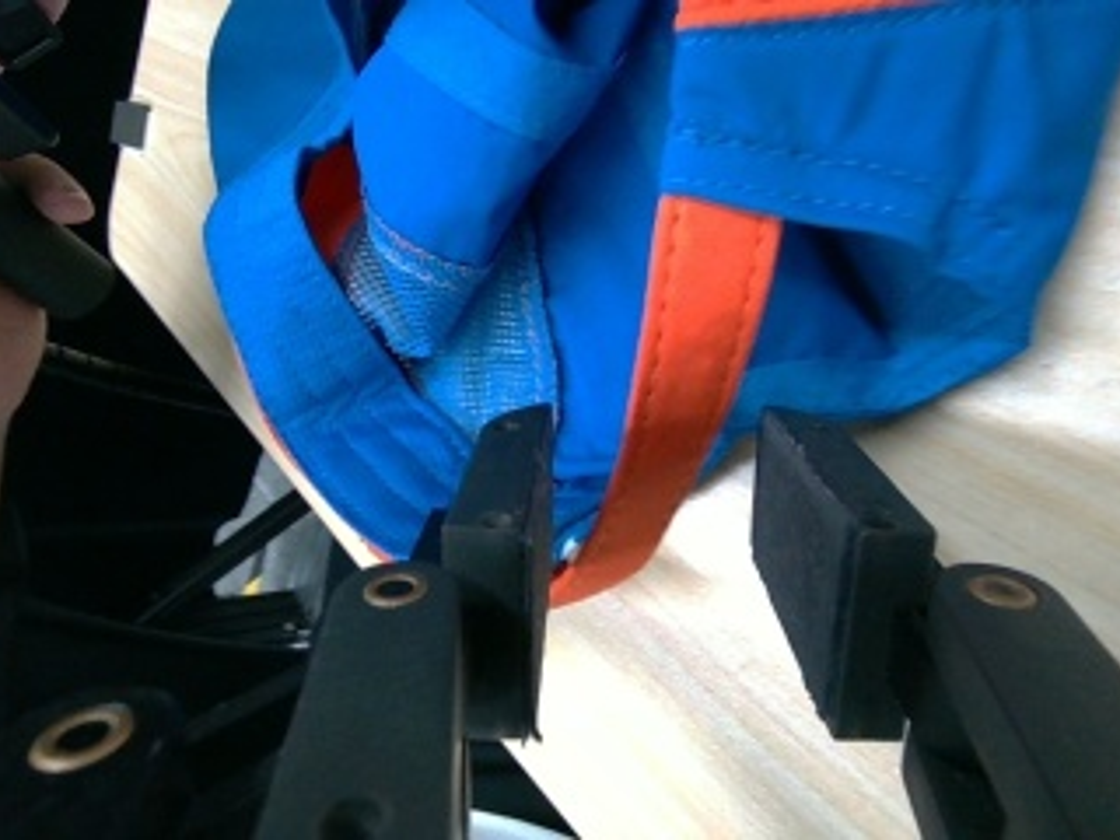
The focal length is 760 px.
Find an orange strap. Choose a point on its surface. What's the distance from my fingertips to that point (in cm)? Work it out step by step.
Where the fingertips would meet: pixel (650, 463), depth ≈ 11.2 cm
Orange strap: pixel (712, 264), depth ≈ 9.1 cm
Ahead = object depth - fingertip depth = 9.1 - 11.2 = -2.1 cm
Right of the fingertips ≈ 0.6 cm
Down from the fingertips ≈ -2.5 cm
Distance = sqrt(ahead^2 + right^2 + down^2) = sqrt((-2.1)^2 + 0.6^2 + (-2.5)^2) = 3.3 cm
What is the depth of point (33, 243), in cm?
21.1
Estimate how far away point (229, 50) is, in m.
0.199
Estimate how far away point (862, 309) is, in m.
0.105
